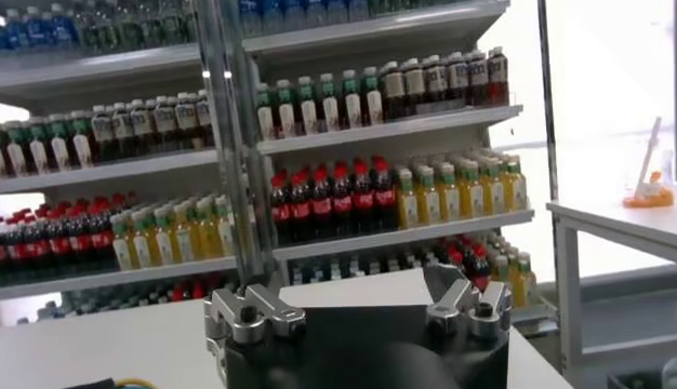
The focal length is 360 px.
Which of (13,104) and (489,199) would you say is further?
(13,104)

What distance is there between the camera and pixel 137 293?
1.425m

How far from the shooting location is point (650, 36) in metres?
1.665

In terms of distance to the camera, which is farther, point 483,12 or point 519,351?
point 483,12

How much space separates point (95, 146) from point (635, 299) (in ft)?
8.340

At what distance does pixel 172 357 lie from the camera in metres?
0.492

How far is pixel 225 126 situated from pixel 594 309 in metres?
1.947

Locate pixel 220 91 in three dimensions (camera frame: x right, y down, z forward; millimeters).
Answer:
(-349, -304, 1063)

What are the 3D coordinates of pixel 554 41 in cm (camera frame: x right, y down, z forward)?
(97.7, -69.2, 159.6)

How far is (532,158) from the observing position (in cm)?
158.0

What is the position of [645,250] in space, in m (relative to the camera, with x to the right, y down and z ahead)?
(0.653, 0.119, 0.743)

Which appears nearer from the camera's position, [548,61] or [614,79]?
[548,61]

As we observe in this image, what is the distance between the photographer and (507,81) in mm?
1191

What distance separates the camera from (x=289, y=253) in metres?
1.195

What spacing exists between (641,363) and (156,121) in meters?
1.688

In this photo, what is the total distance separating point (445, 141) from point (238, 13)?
36.74 inches

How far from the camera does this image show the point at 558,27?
159.5cm

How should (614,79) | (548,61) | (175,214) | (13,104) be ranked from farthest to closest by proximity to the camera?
(614,79) > (13,104) > (175,214) > (548,61)

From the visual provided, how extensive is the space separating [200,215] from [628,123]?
6.465 ft

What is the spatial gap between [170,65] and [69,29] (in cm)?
35.1

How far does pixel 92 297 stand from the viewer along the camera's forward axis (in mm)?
1379

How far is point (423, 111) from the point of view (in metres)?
1.213

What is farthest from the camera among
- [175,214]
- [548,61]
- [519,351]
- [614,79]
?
[614,79]
